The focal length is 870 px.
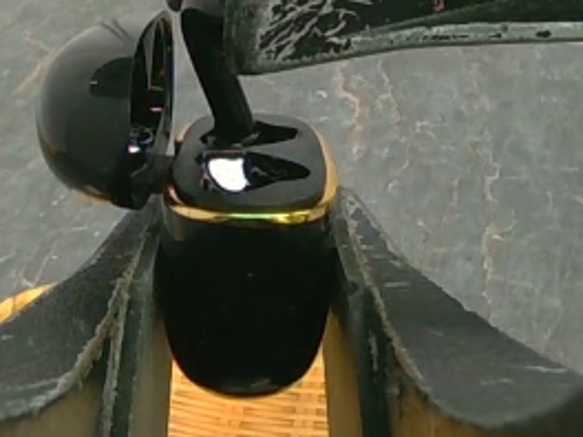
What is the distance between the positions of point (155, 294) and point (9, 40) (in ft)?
2.297

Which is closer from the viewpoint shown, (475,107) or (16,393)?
(16,393)

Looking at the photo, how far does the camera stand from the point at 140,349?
3.47 inches

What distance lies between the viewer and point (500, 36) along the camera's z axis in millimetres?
139

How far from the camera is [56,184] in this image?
568mm

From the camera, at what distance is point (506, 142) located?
0.615 meters

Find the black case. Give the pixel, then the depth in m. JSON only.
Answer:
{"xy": [246, 288], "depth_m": 0.114}

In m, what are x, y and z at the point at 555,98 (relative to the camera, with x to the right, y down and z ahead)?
(0.204, -0.094, 0.669)

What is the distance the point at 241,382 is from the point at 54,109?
4.6 centimetres

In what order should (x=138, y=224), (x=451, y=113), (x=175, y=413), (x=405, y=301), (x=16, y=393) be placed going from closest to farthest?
1. (x=16, y=393)
2. (x=405, y=301)
3. (x=138, y=224)
4. (x=175, y=413)
5. (x=451, y=113)

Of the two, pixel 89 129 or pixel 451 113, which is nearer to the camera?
pixel 89 129

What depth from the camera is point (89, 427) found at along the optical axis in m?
0.065

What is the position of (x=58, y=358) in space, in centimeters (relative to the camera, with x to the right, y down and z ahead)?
(-2.2, 1.3, 8.1)

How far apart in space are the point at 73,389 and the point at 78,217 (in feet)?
1.575

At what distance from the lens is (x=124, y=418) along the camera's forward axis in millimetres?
78

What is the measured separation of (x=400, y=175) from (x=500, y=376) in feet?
1.657

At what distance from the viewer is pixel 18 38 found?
754 mm

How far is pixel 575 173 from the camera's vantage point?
0.583 meters
